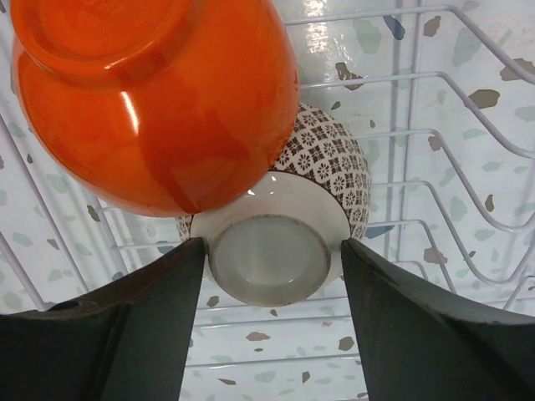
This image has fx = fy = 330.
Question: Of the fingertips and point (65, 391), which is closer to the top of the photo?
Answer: The fingertips

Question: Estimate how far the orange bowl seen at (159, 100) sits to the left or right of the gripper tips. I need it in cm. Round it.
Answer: left: 3

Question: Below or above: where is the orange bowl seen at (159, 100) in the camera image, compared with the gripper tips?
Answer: Above

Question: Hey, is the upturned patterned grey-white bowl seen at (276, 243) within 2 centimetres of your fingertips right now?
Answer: Yes

